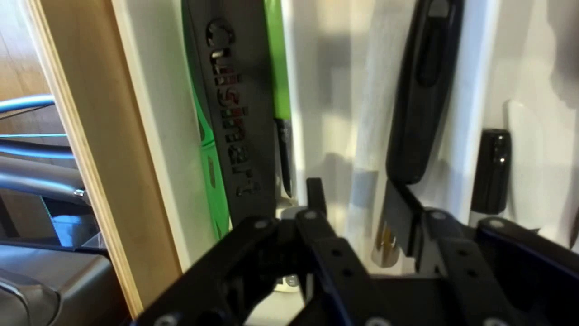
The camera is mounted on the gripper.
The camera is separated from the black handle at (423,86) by 188 millimetres.
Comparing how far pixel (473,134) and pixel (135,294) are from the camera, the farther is pixel (135,294).
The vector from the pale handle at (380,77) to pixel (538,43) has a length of 83 millimetres.
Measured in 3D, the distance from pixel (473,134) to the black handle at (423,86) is 39 millimetres.
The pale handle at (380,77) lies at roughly 195 millimetres from the camera.
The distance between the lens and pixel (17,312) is 179 millimetres.
